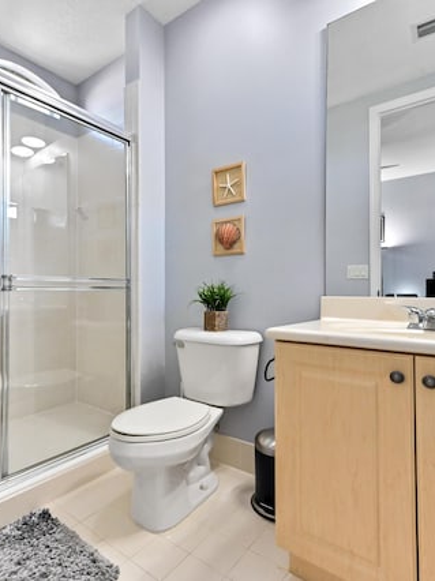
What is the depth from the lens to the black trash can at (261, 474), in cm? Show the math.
Edge pixels: (263, 428), (262, 517)
Physical span across the line of sight ~ 37.6 cm
Span in the image = sqrt((263 - 262)**2 + (517 - 428)**2) = 89 px
Focal length ~ 350 px
Depth = focal length * physical span / span in the image = 350 * 37.6 / 89 = 147.9 cm
